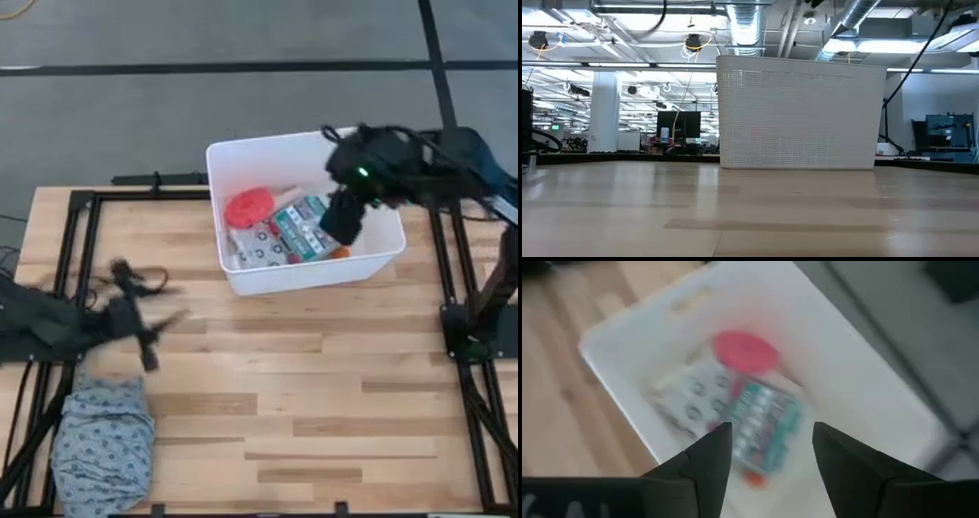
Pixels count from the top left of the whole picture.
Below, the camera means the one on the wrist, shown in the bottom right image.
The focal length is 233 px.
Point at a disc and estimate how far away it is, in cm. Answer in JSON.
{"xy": [744, 350], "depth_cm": 46.0}
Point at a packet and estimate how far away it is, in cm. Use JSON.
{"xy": [692, 397], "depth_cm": 47.2}
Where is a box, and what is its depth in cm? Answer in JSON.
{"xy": [765, 421], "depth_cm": 43.5}
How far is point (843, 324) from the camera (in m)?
0.326
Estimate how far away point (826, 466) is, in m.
0.092
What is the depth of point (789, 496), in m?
0.453
